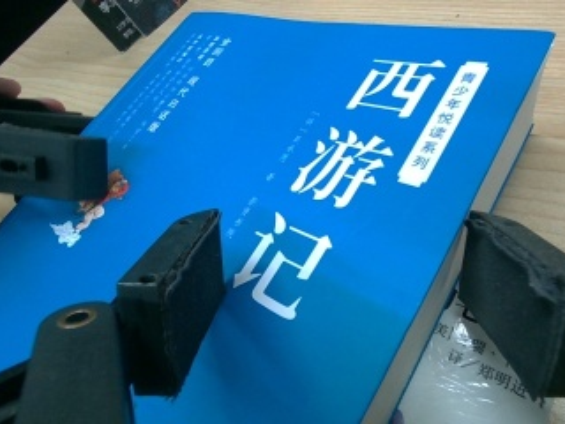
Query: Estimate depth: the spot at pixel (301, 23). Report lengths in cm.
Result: The depth is 15 centimeters.
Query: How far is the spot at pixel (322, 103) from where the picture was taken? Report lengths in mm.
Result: Close to 112 millimeters.
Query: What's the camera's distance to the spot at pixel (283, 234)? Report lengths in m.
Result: Depth: 0.09 meters.
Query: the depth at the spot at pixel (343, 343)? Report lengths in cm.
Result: Close to 7 centimeters.
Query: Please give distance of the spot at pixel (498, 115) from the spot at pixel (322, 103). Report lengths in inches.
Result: I'd say 2 inches.
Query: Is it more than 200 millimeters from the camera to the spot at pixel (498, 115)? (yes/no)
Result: no
